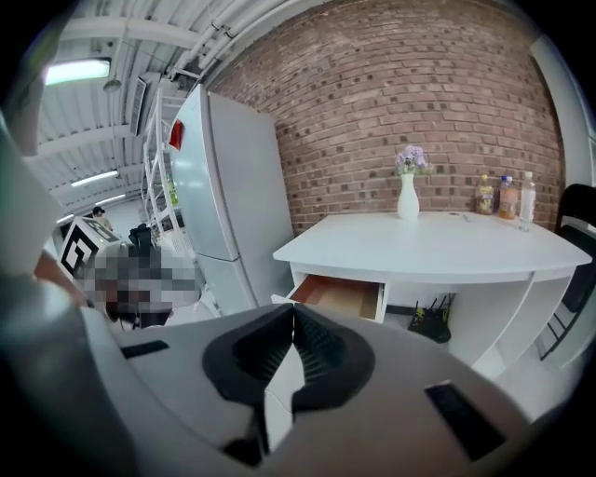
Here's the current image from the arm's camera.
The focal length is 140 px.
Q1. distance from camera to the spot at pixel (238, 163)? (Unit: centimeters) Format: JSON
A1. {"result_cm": 62}

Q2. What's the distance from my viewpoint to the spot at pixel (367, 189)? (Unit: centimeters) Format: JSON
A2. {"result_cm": 76}

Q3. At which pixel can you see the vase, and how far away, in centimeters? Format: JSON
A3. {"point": [409, 197], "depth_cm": 52}

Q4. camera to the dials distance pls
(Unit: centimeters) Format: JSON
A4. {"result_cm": null}

